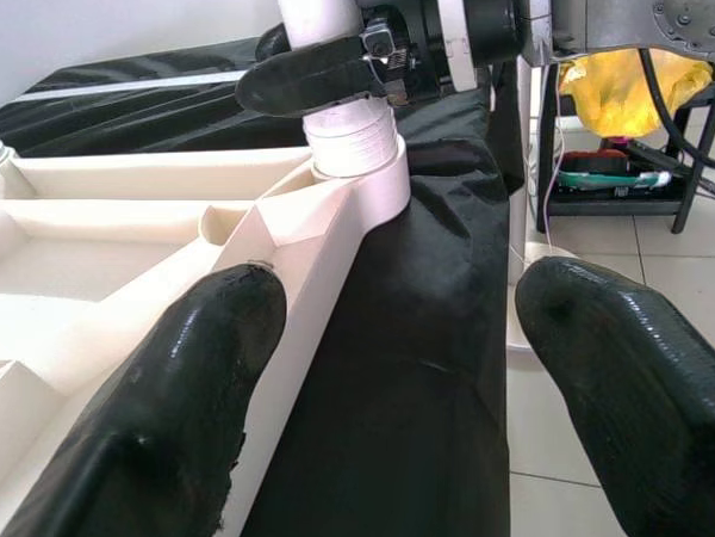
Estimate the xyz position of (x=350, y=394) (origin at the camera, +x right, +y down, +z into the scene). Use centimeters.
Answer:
(-0.3, 5.6, 21.7)

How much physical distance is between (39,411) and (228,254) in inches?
4.01

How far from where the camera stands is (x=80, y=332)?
21.3cm

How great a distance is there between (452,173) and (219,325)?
0.923 feet

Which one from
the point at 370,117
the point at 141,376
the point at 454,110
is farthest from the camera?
the point at 454,110

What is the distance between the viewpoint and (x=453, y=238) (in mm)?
280

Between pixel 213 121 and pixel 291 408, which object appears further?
pixel 213 121

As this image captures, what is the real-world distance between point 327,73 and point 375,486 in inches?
6.83

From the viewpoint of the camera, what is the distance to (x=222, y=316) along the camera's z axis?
0.250 feet

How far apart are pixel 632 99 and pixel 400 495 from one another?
88.1cm

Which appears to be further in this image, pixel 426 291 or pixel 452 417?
pixel 426 291

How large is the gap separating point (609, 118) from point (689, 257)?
31.3 centimetres

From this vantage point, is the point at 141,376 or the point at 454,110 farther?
the point at 454,110

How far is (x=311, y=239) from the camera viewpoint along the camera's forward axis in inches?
9.73

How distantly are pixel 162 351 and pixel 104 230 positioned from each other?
27.1cm

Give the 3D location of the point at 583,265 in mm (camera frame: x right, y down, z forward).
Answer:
(41, 0, 87)

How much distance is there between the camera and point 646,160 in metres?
0.910

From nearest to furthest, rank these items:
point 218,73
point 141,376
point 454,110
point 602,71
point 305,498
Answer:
point 141,376, point 305,498, point 454,110, point 218,73, point 602,71

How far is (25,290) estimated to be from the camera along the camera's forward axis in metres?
0.284

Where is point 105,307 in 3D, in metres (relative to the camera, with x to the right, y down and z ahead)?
(-0.113, 0.018, 0.218)

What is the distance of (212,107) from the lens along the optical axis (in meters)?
0.452

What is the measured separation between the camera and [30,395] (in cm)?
20.3

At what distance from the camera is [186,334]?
0.069 meters
